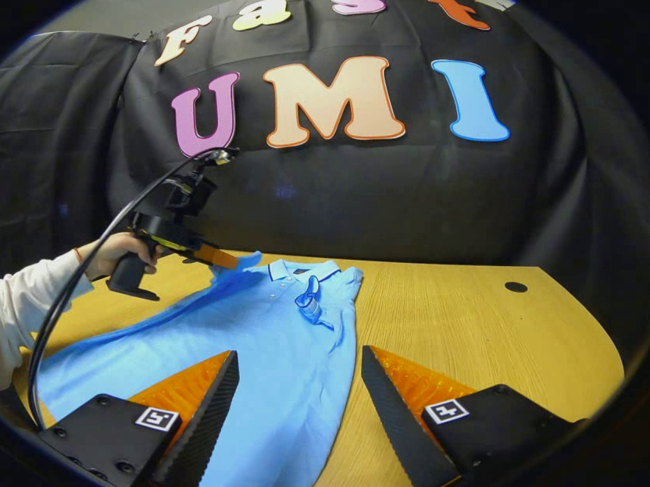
Prompt: Report the depth value at the spot at (131, 139).
Response: 27.8 inches

Prompt: When you look at this photo, can you tell me which of the two, the spot at (398, 259) or the spot at (304, 375), is positioned farther away from the camera that took it?
Response: the spot at (398, 259)

Prompt: Checking: how far is the spot at (188, 422) from my camera right now?
Response: 2.3 inches

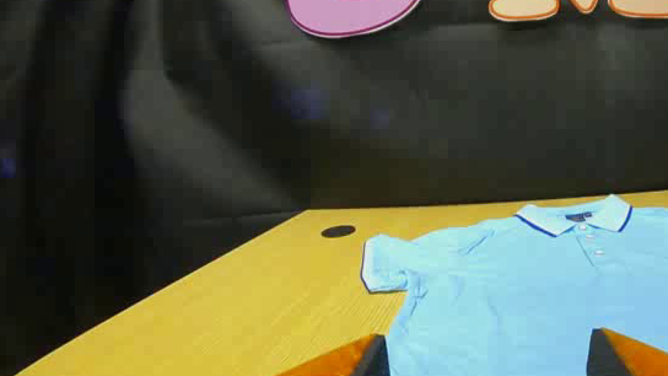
Prompt: Report the depth value at the wooden worktop at (219, 317).
Response: 14.7 inches

Prompt: When you look at this photo, can you tell me which of the two, the spot at (620, 317) or the black cloth wall at (463, 119), is positioned farther away from the camera that took it?
Response: the black cloth wall at (463, 119)

Prompt: Checking: how far is the light blue polo shirt at (537, 317) from my camera right now?
Response: 10.0 inches

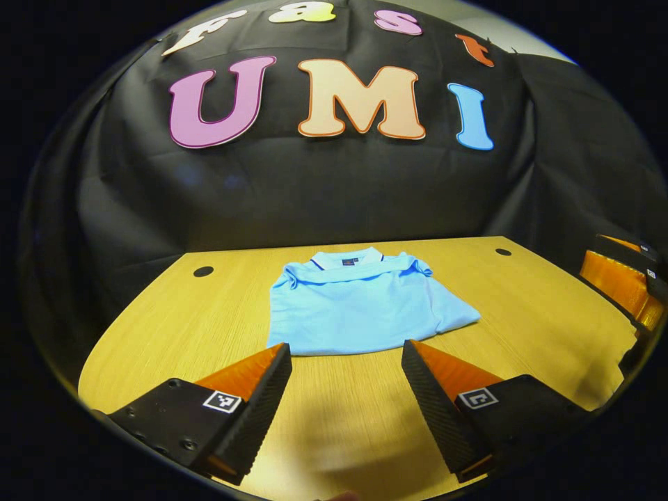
Prompt: Report the depth value at the spot at (344, 141).
Response: 19.6 inches

Prompt: When you look at this photo, can you tell me which of the two, the shirt at (359, 309) or the spot at (323, 373), is positioned farther away from the camera that took it?
Response: the shirt at (359, 309)

Prompt: Checking: how far is the spot at (460, 330) from my camera right now?
Response: 10.6 inches

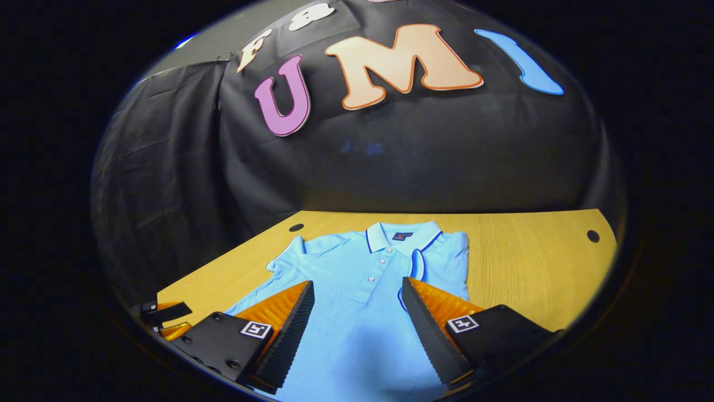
Prompt: Report the depth value at the shirt at (357, 312).
Response: 8.4 inches

Prompt: When you look at this photo, can you tell me which of the two, the spot at (298, 324) or the spot at (376, 129), is positioned farther away from the camera that took it?
Response: the spot at (376, 129)

Prompt: Checking: how far is the spot at (245, 134) from my camera right now?
Response: 24.2 inches

